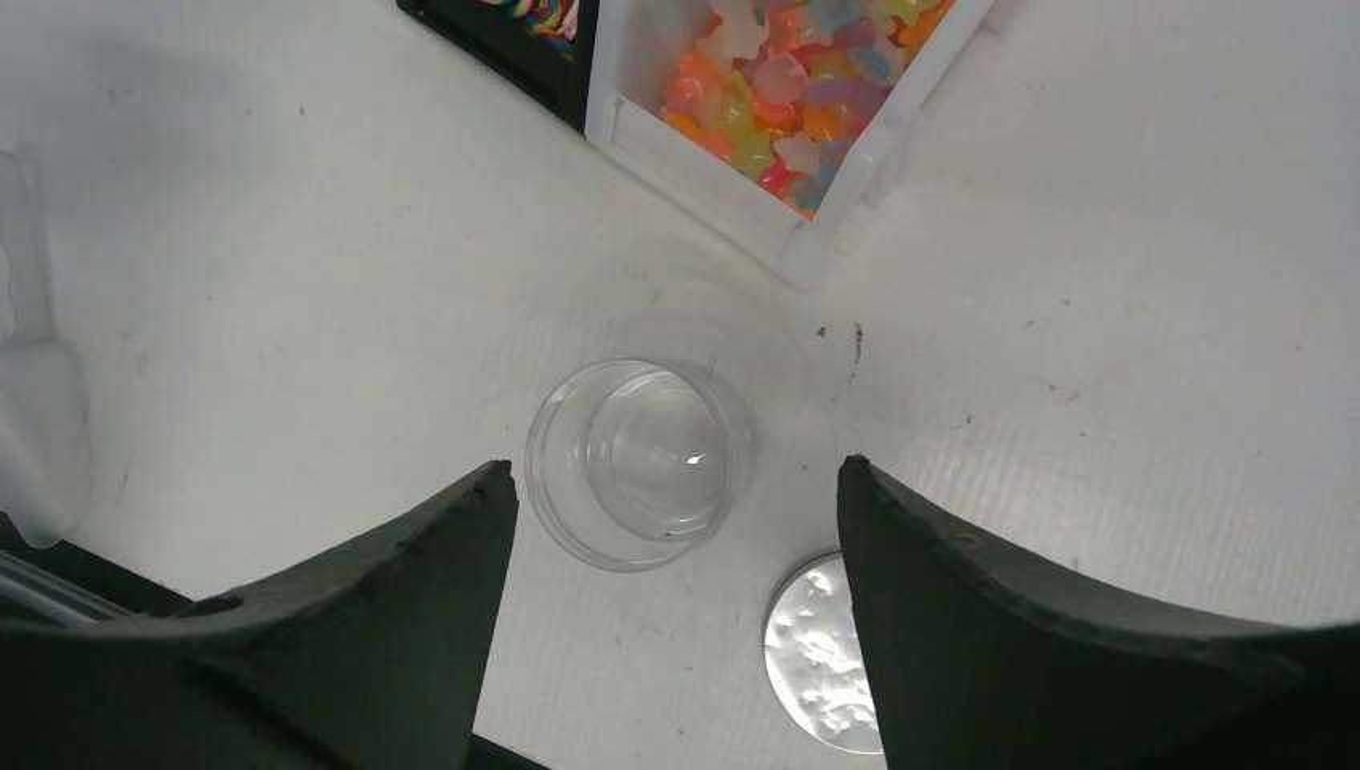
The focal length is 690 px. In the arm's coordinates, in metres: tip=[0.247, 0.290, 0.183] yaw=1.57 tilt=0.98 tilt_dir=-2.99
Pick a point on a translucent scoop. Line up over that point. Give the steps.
Translucent scoop: pixel (44, 437)
Going straight down, the gripper lands at: (764, 461)
Error right in the picture ≈ -0.401 m
Error up in the picture ≈ 0.015 m
Picture right, in the arm's axes = (cos(yaw), sin(yaw)) = (cos(1.57), sin(1.57)) = (0.001, 1.000)
Picture up, in the arm's axes = (-sin(yaw), cos(yaw)) = (-1.000, 0.001)
Move = error right × picture right + error up × picture up = -0.401 × (0.001, 1.000) + 0.015 × (-1.000, 0.001) = (-0.015, -0.401) m
New position = tip + move = (0.247, 0.290) + (-0.015, -0.401) = (0.232, -0.111) m
Distance to move = √((-0.015)² + (-0.401)²) = 0.401 m
Lined up before moving (within 0.02 m)? 0.401 ≥ 0.02, so no
